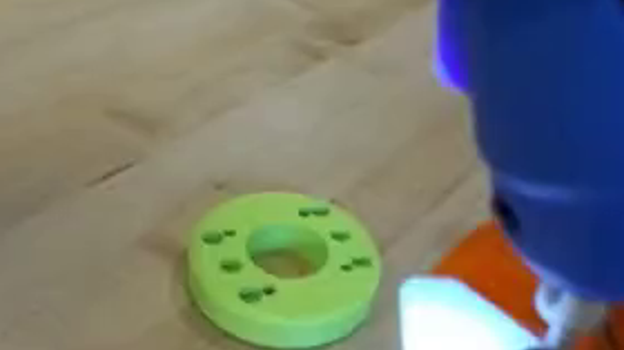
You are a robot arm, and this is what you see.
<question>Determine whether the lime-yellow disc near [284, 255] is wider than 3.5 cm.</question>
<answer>yes</answer>
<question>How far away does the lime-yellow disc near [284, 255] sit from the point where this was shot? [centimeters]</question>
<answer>roughly 38.1 cm</answer>
